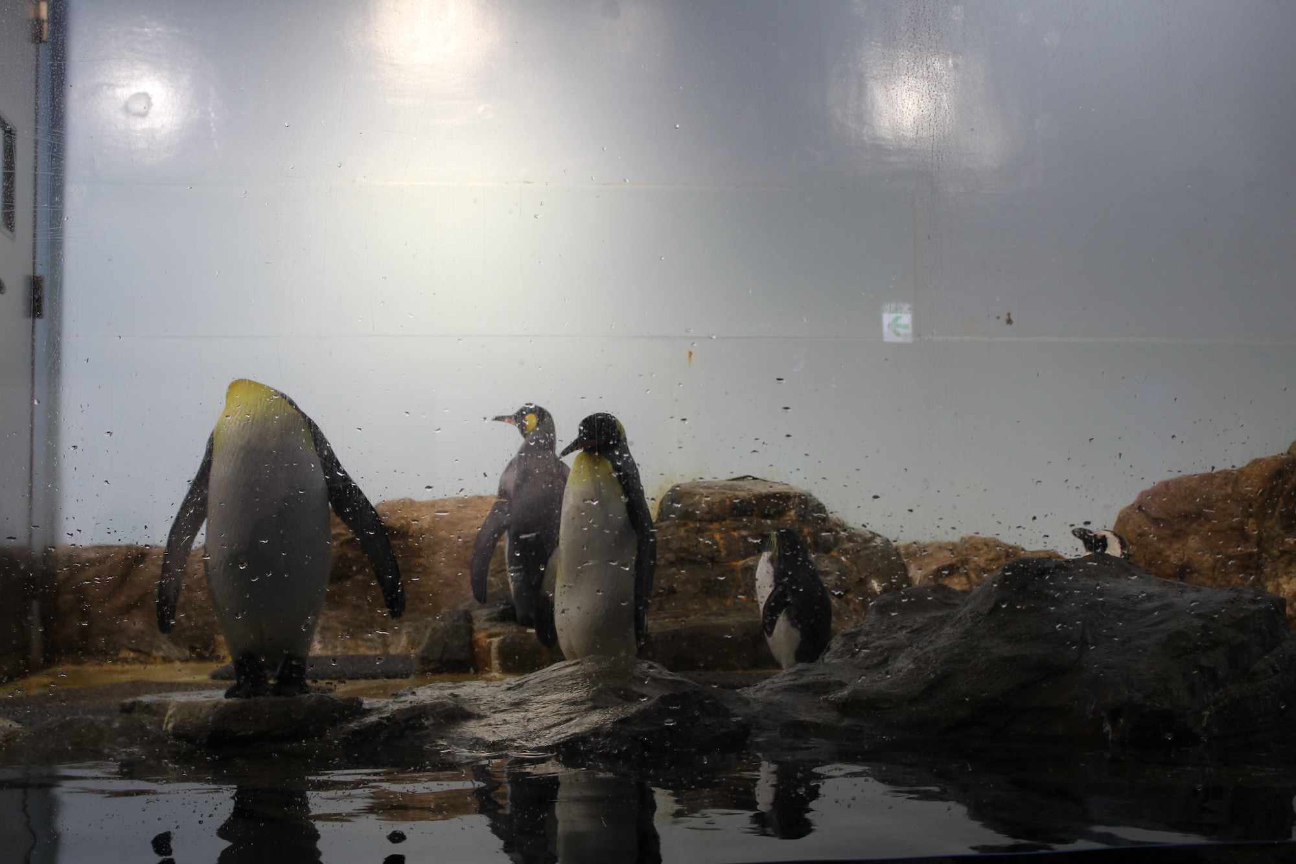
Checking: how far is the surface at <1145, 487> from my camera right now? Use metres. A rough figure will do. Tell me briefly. Around 3.4 m.
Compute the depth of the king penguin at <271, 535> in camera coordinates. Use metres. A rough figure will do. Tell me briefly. I'd say 2.9 m.
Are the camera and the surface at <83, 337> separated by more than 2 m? yes
